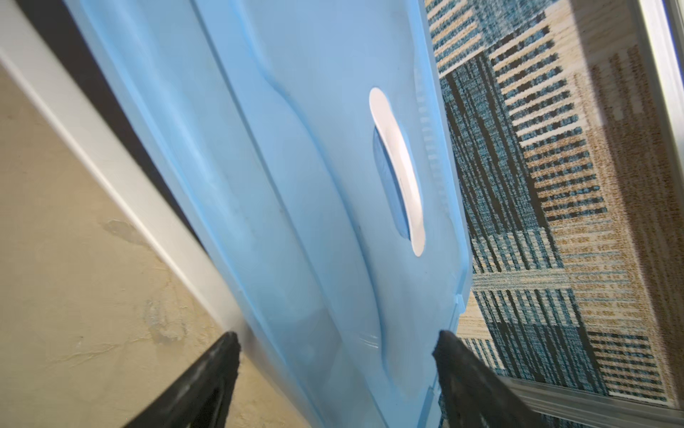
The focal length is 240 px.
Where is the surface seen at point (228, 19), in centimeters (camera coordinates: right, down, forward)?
(-4.0, -6.5, 8.7)

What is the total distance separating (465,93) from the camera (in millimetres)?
350

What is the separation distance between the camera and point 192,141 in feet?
0.272

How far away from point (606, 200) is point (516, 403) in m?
0.390

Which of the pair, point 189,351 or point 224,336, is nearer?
point 224,336

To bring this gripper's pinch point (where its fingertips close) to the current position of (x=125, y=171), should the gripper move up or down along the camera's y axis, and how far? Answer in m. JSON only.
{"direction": "up", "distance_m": 0.065}

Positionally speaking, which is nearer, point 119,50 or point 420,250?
point 119,50

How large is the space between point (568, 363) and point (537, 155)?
0.354m

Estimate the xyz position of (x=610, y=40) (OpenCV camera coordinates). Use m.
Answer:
(0.289, -0.168, 0.255)

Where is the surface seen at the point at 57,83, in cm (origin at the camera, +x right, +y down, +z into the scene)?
(-9.7, -4.1, 8.3)

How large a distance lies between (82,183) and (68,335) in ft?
0.379

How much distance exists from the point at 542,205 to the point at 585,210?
0.045 m

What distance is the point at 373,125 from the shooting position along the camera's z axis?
167 mm

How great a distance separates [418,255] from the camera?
0.675 ft

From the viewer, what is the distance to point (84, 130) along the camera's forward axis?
8.6cm

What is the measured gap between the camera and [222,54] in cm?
8.5

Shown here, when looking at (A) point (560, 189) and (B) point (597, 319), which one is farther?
(B) point (597, 319)

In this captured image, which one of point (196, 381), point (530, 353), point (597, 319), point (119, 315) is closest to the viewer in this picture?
point (196, 381)

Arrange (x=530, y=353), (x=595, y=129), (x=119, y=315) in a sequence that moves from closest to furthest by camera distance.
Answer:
(x=119, y=315)
(x=595, y=129)
(x=530, y=353)

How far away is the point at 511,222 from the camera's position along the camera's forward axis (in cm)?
38.3

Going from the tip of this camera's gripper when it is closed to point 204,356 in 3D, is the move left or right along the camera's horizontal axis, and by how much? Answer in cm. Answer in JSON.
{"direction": "left", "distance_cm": 4.3}

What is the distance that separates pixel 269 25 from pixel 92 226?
230 millimetres

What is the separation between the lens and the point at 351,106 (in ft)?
0.478

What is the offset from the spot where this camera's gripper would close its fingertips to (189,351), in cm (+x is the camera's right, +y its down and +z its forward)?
(-14.3, 7.7, 13.9)

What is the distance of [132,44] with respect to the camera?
0.233ft

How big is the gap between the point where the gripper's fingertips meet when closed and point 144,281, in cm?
22.0

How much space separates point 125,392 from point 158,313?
5.8 cm
